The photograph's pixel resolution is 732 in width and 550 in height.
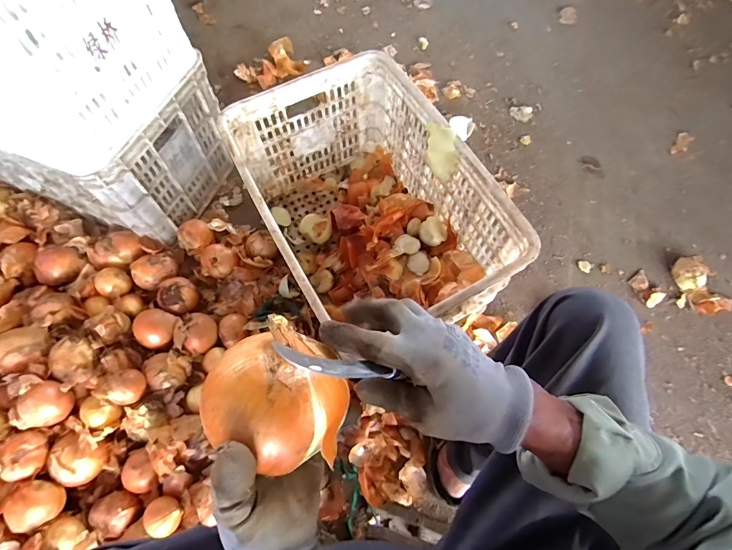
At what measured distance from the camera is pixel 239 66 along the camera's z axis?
1078 millimetres

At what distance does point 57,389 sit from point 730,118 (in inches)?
60.14

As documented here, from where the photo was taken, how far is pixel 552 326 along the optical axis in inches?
17.12

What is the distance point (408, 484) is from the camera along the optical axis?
704mm

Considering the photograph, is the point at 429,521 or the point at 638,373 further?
the point at 429,521

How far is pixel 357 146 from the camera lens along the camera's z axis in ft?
3.103

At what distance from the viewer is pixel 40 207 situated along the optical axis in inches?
32.45

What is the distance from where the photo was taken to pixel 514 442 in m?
0.280

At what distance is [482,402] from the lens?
277 mm

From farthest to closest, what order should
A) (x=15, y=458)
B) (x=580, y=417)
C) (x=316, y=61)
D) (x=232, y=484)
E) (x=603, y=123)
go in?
(x=316, y=61) → (x=603, y=123) → (x=15, y=458) → (x=580, y=417) → (x=232, y=484)

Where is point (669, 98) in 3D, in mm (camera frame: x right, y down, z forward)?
(775, -450, 983)

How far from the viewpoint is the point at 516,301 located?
2.774 feet

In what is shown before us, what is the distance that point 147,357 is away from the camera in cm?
75.9

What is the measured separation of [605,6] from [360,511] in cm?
147.5

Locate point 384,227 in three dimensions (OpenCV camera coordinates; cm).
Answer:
(3.9, -10.1, 81.8)

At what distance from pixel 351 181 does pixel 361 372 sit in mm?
737

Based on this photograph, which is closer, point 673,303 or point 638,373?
point 638,373

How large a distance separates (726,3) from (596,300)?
1.197 m

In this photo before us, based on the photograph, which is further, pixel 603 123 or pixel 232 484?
pixel 603 123

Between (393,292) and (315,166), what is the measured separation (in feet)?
1.300

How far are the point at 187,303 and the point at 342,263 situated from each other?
33.5cm

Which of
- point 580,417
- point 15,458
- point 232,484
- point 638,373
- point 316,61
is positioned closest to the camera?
point 232,484

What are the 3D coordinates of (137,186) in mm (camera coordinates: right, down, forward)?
(-431, -168, 728)
